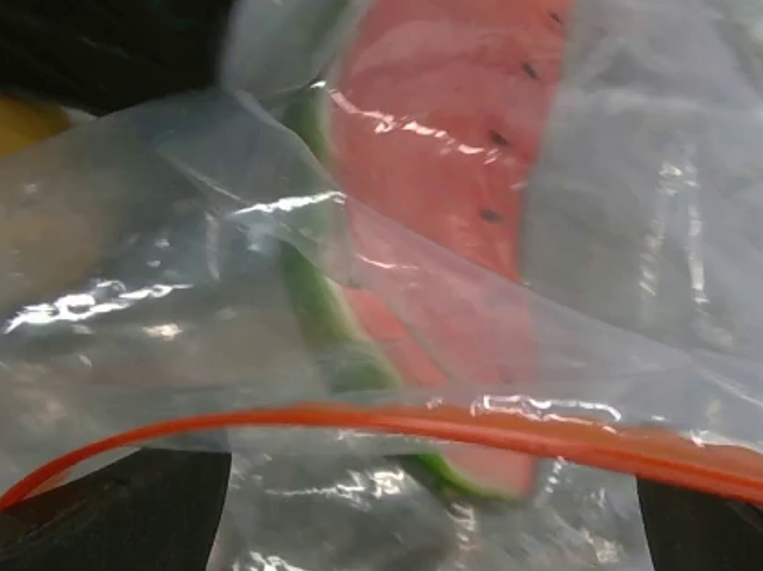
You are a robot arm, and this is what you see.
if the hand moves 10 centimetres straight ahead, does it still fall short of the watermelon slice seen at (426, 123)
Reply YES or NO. NO.
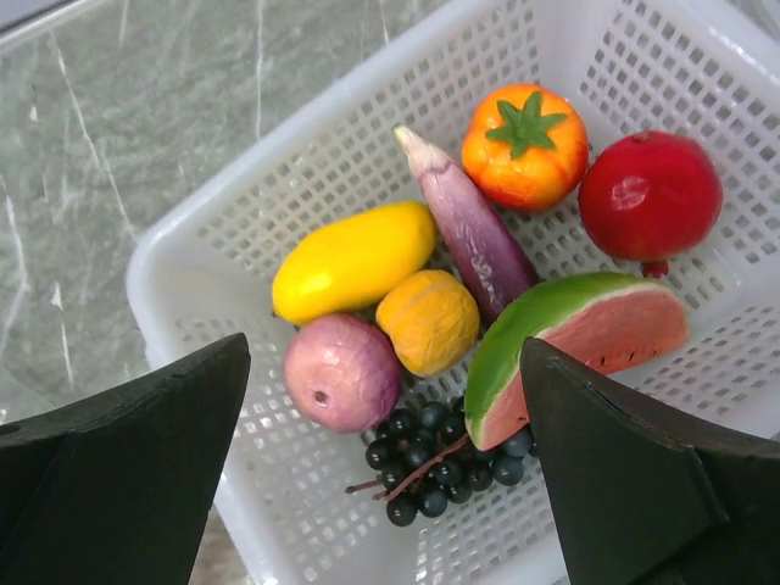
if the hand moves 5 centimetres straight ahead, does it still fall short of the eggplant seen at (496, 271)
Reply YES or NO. YES.
